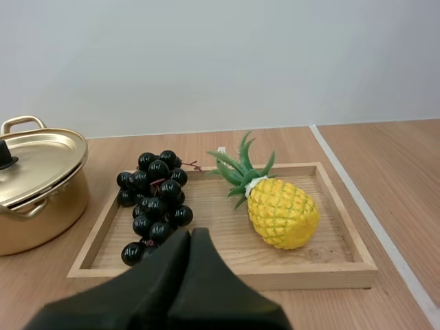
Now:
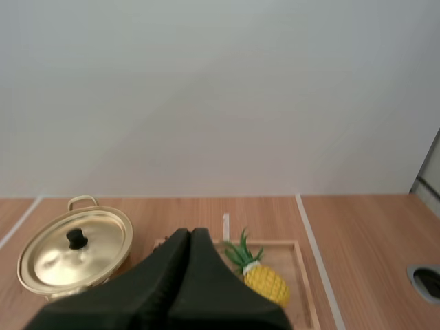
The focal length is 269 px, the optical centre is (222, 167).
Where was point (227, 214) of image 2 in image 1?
[222, 147]
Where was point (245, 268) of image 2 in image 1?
[248, 186]
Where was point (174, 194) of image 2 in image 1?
[156, 131]
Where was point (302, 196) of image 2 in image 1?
[319, 126]
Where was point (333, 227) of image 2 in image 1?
[364, 153]
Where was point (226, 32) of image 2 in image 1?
out of view
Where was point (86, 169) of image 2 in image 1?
[39, 98]
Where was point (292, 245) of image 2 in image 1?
[313, 167]
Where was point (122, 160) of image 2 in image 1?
[83, 81]
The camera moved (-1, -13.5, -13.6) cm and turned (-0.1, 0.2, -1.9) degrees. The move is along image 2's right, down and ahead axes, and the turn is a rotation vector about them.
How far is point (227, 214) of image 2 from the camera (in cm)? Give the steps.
Same point in image 1: (222, 147)
Lens distortion: small
Without the rotation = (222, 147) rotated by (0.1, -0.2, 1.9) degrees = (222, 147)
Disparity in y = 147 - 214 = -67 px
Pixels from centre = 147 - 167 = -20 px
Depth = (focal length × move down - pixels from centre × move ahead) / disparity = (269 × (-13.5) - (-20) × (-13.6)) / (-67) = (-3631.5 - 272) / (-67) = -3903.5 / (-67) = 58.3 cm
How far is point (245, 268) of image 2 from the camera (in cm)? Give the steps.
Same point in image 1: (248, 186)
Lens distortion: small
Without the rotation = (248, 186) rotated by (0.1, -0.2, 1.9) degrees = (246, 186)
Disparity in y = 186 - 268 = -82 px
Pixels from centre = 186 - 167 = 19 px
Depth = (focal length × move down - pixels from centre × move ahead) / disparity = (269 × (-13.5) - 19 × (-13.6)) / (-82) = (-3631.5 - (-258.4)) / (-82) = -3373.1 / (-82) = 41.1 cm
